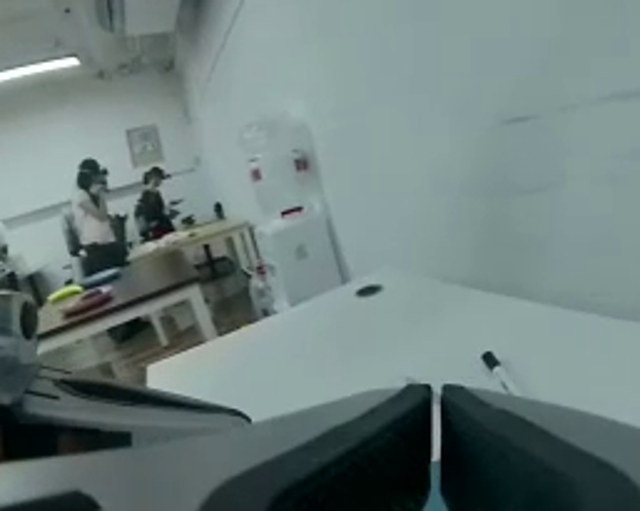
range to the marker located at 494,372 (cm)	43.4
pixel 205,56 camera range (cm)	328.9
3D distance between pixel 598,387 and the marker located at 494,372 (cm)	13.0
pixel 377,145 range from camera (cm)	120.7
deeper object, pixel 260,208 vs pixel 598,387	pixel 260,208
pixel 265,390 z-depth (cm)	59.9
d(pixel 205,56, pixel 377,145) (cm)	284.6
